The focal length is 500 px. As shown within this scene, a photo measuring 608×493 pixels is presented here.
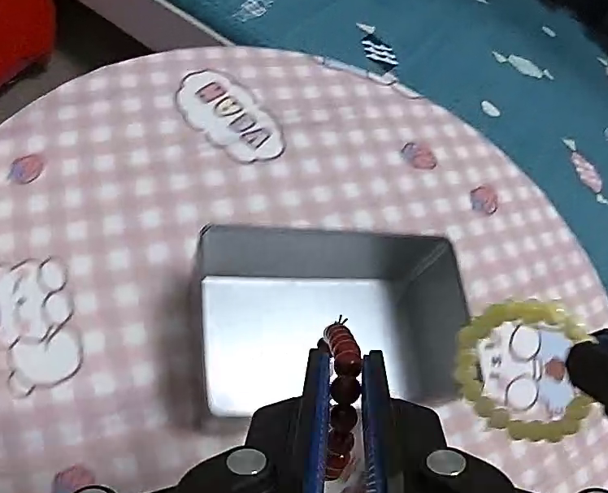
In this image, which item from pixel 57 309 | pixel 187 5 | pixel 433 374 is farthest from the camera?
pixel 187 5

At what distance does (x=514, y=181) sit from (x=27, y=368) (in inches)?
16.24

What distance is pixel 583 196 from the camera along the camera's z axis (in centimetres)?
88.3

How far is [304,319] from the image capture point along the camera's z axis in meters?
0.305

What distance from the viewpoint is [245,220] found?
0.329m

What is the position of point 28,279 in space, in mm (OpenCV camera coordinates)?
(-166, 20, 268)

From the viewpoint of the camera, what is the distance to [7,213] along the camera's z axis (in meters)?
0.280

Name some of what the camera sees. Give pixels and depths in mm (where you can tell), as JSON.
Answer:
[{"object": "dark red bead bracelet", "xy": [342, 408]}, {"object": "pink checked cloth", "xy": [99, 221], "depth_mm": 298}, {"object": "grey metal box", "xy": [310, 318], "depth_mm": 307}]

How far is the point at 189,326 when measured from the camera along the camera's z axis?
11.25 inches

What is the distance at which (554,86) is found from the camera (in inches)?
41.65

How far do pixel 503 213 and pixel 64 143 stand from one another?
0.350 metres

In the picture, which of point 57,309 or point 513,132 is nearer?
point 57,309

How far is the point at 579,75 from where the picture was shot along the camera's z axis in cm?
113.5

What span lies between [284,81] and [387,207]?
13.6cm

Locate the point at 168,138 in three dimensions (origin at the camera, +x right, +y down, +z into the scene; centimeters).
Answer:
(-9.7, -7.6, 34.1)

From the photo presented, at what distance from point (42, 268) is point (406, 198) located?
263 millimetres

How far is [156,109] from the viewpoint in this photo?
1.141ft

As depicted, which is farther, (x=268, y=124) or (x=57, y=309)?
(x=268, y=124)
